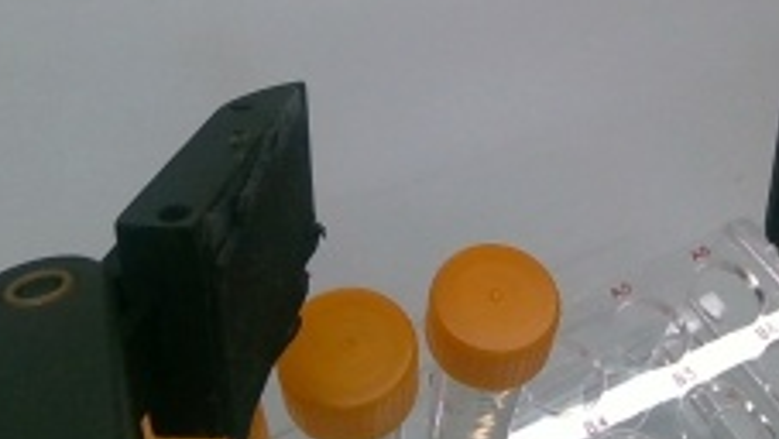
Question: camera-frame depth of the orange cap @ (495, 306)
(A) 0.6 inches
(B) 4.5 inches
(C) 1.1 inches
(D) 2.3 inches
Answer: B

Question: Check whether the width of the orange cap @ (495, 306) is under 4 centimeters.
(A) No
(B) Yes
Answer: B

